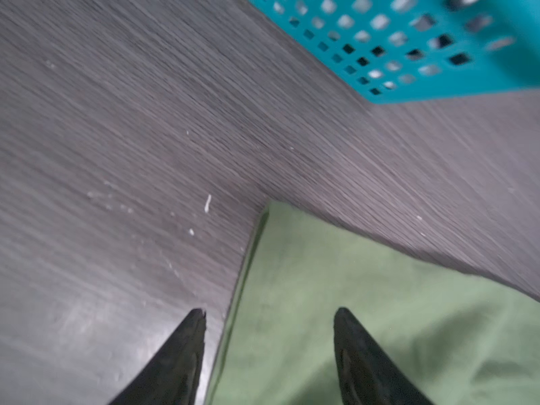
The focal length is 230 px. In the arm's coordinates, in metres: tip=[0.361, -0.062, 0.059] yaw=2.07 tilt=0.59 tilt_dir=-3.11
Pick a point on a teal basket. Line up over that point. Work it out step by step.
Teal basket: at (406, 49)
Going straight down, the gripper lands at: (240, 289)
Error right in the picture ≈ 0.066 m
Error up in the picture ≈ 0.114 m
Picture right, in the arm's axes = (cos(yaw), sin(yaw)) = (cos(2.07), sin(2.07)) = (-0.479, 0.878)
Picture up, in the arm's axes = (-sin(yaw), cos(yaw)) = (-0.878, -0.479)
Move = error right * picture right + error up * picture up = 0.066 * (-0.479, 0.878) + 0.114 * (-0.878, -0.479) = (-0.132, 0.003) m
Target = tip + move = (0.361, -0.062) + (-0.132, 0.003) = (0.229, -0.059) m
Distance to move = sqrt((-0.132)^2 + 0.003^2) = 0.132 m
Lined up already (within 0.02 m)? 0.132 >= 0.02, so no
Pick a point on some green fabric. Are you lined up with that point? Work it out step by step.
Green fabric: at (480, 345)
Going straight down, the gripper lands at: (240, 289)
Error right in the picture ≈ 0.202 m
Error up in the picture ≈ -0.062 m
Picture right, in the arm's axes = (cos(yaw), sin(yaw)) = (cos(2.07), sin(2.07)) = (-0.479, 0.878)
Picture up, in the arm's axes = (-sin(yaw), cos(yaw)) = (-0.878, -0.479)
Move = error right * picture right + error up * picture up = 0.202 * (-0.479, 0.878) + (-0.062) * (-0.878, -0.479) = (-0.042, 0.207) m
Target = tip + move = (0.361, -0.062) + (-0.042, 0.207) = (0.319, 0.145) m
Distance to move = sqrt((-0.042)^2 + 0.207^2) = 0.211 m
Lined up (within 0.02 m)? 0.211 >= 0.02, so no
